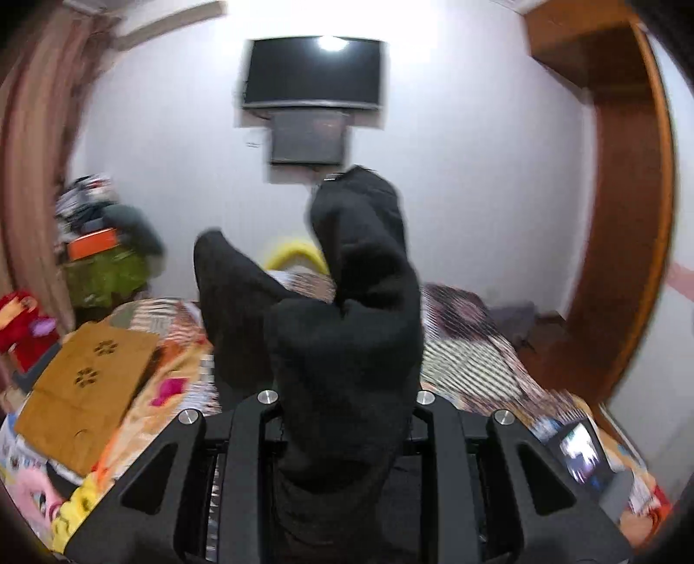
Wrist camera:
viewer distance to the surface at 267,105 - 106 cm.
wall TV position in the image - 312,72
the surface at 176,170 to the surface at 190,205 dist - 23 cm.
